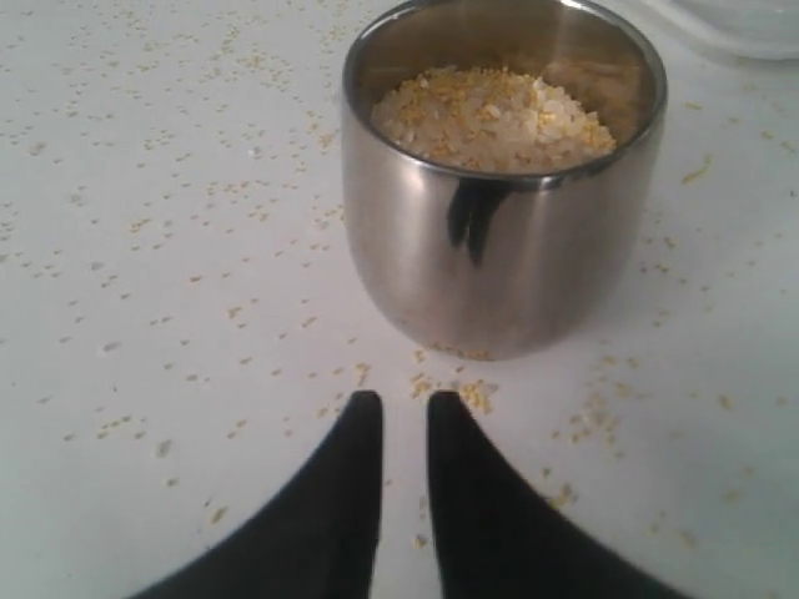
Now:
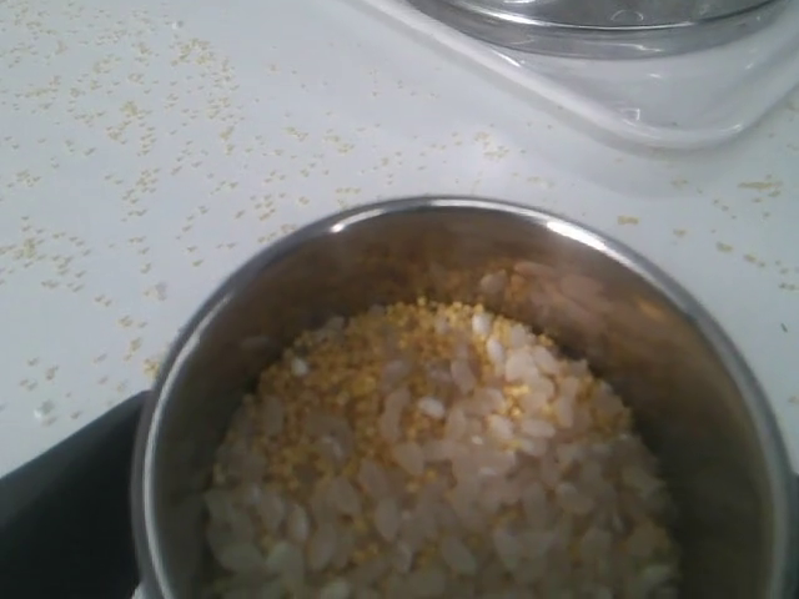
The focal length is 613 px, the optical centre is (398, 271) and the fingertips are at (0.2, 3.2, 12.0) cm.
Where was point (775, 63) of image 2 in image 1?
out of view
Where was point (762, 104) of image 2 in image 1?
out of view
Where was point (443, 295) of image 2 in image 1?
[520, 69]
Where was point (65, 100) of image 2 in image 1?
out of view
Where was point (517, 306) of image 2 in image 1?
[566, 84]
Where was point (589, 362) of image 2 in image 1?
[599, 116]
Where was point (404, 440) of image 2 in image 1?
[473, 118]
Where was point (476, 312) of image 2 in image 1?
[536, 80]
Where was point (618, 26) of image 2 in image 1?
out of view
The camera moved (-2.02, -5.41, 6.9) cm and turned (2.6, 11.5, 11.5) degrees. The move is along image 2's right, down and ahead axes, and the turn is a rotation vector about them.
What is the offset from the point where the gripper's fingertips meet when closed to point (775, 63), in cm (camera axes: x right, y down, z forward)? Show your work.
Same point in image 1: out of view, so can't triangulate
Estimated depth ≈ 23.3 cm
Right of the camera ≈ 14.2 cm
Down from the camera ≈ -7.8 cm
From the fingertips = (right, down, depth) - fingertips = (14.2, -7.8, 23.3) - (0.2, 3.2, 12.0) = (14.0, -11.0, 11.3) cm
Would closing now pinch that exact spot? no
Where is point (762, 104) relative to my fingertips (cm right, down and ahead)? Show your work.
Same point in image 1: out of view, so can't triangulate
Estimated depth ≈ 20.9 cm
Right of the camera = (x - centre x) · depth / focal length = (762 - 398) · 20.9 / 613 = 12.4 cm
Down from the camera = (y - centre y) · depth / focal length = (104 - 271) · 20.9 / 613 = -5.7 cm
From the fingertips = (right, down, depth) - fingertips = (12.4, -5.7, 20.9) - (0.2, 3.2, 12.0) = (12.2, -8.9, 8.9) cm
Would closing now pinch that exact spot? no
